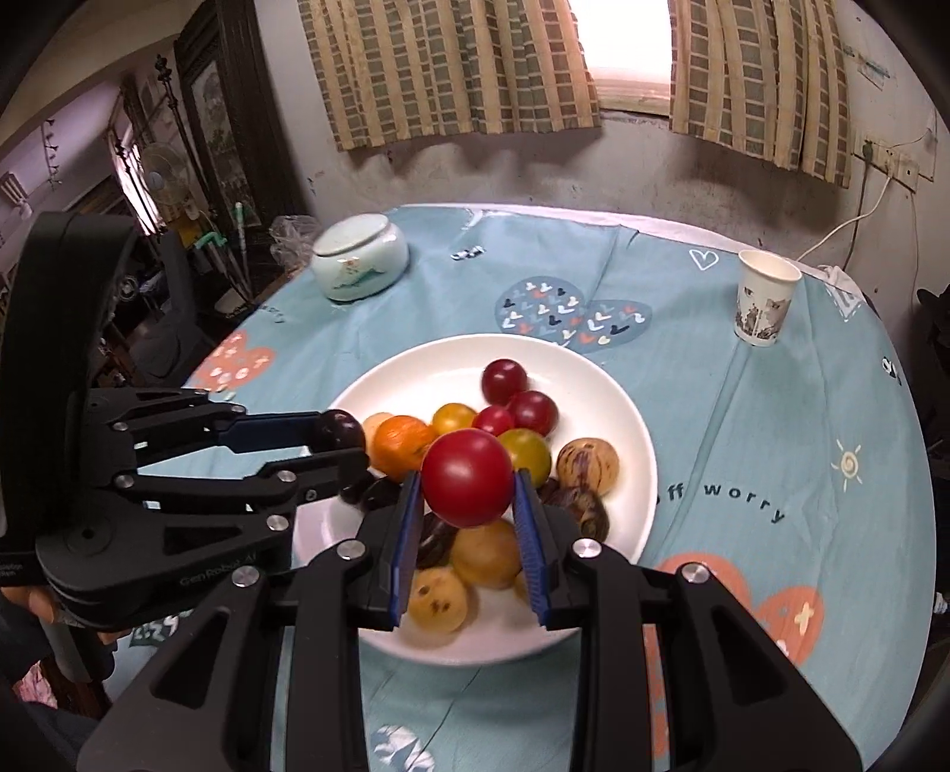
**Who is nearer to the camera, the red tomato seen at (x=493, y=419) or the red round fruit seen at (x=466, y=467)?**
The red round fruit is closer to the camera.

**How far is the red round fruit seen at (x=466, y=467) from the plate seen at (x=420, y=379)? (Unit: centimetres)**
About 21.1 cm, straight-line.

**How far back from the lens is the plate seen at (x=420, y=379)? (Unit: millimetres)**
It's 315 mm away.

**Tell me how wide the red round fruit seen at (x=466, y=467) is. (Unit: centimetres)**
roughly 3.0 cm

